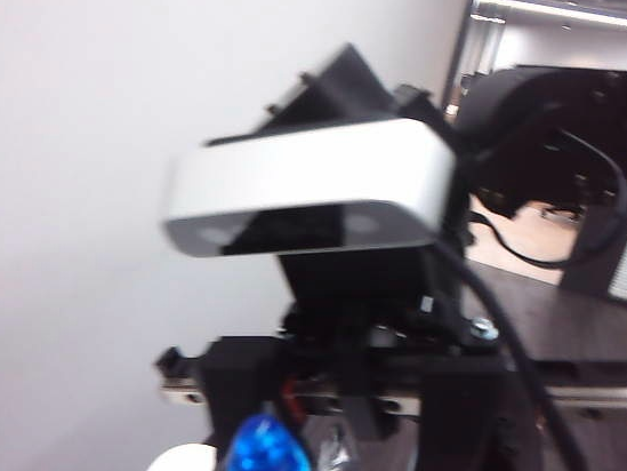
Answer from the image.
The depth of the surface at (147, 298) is 39.8 in.
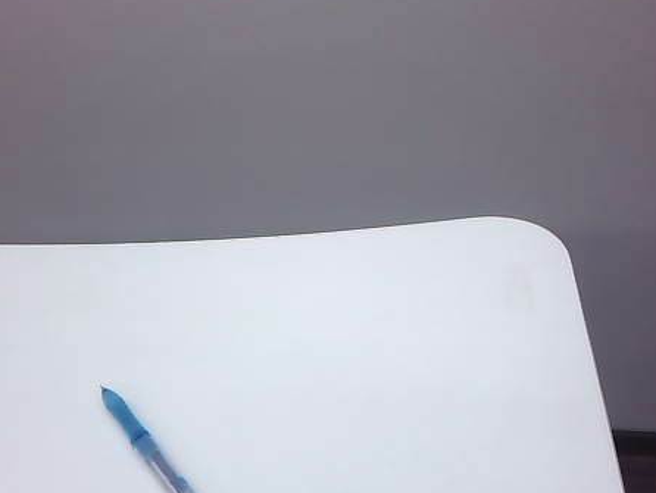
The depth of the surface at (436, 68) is 28.9 in.
